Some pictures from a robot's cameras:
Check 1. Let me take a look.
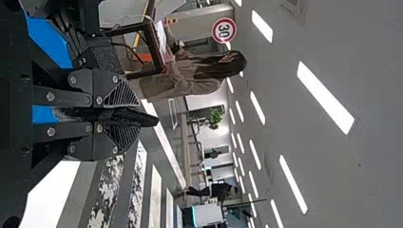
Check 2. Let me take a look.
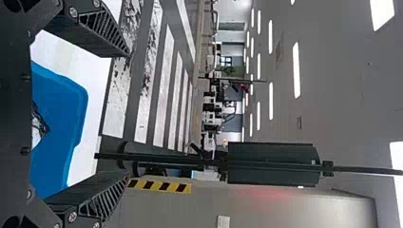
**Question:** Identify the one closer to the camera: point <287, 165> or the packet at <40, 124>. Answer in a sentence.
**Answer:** When point <287, 165> and the packet at <40, 124> are compared by distance to the camera, the closer is the packet at <40, 124>.

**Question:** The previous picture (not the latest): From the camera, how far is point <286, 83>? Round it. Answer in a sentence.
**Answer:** Relative to the camera, point <286, 83> sits at a depth of 394 centimeters.

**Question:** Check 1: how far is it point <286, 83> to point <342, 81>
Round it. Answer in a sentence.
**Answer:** A straight line from point <286, 83> to point <342, 81> would be 164 centimeters long.

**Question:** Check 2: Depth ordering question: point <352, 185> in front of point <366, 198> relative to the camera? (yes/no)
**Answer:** no

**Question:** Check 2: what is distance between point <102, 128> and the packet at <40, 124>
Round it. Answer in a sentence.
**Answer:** Between point <102, 128> and the packet at <40, 124>, the distance is 167 centimeters.

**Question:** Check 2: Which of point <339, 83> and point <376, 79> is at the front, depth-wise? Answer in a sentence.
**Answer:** In the comparison between point <339, 83> and point <376, 79>, the closer to the camera is point <376, 79>.

